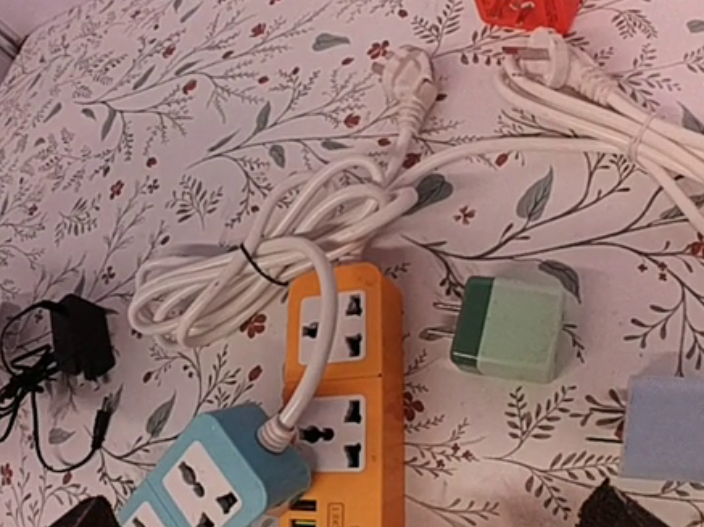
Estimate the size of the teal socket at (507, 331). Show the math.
Real size ~ 4.2 cm
Edges: (500, 378), (515, 281)
Apparent size = sqrt((515 - 500)**2 + (378 - 281)**2) = 98 px
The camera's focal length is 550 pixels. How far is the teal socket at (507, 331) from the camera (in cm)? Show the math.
Depth = focal length * real size / apparent size = 550 * 4.2 / 98 = 23.6 cm
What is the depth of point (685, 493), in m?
0.183
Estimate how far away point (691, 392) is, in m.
0.178
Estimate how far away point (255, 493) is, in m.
0.193
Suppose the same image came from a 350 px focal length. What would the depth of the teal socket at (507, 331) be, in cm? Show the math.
Depth = focal length * real size / apparent size = 350 * 4.2 / 98 = 15.0 cm
